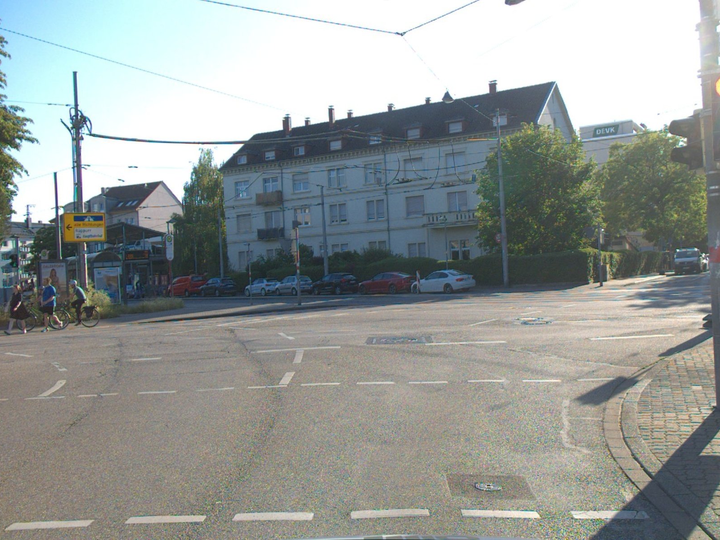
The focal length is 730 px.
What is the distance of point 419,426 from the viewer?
690 centimetres

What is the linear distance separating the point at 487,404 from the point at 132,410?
3.99m

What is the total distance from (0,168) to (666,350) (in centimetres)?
2917

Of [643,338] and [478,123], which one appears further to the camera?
[478,123]

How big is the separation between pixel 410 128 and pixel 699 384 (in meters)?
63.8

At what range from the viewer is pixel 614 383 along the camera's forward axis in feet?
28.9

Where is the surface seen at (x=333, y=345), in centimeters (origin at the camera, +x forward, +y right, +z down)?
(1345, -49, 133)

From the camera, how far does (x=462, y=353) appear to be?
11726 mm

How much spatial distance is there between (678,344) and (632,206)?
70.4 metres

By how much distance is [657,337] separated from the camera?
12.9m

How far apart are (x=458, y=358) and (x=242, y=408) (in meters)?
4.43

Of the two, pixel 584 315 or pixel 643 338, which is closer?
pixel 643 338

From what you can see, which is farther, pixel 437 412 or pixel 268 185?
pixel 268 185

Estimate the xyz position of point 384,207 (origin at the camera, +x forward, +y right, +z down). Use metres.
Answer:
(71.92, 2.46, -5.94)

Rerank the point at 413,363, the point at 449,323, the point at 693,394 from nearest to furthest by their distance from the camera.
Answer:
the point at 693,394 < the point at 413,363 < the point at 449,323

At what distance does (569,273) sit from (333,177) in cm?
3674

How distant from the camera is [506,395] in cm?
826

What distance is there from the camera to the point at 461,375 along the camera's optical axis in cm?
968

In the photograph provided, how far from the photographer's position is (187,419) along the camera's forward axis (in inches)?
300

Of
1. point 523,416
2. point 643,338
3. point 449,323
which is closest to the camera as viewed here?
point 523,416

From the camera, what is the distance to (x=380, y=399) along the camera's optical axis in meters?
8.22

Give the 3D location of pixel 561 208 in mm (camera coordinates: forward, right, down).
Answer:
(48218, 13504, -3957)

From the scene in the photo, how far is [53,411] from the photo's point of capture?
8.47 metres
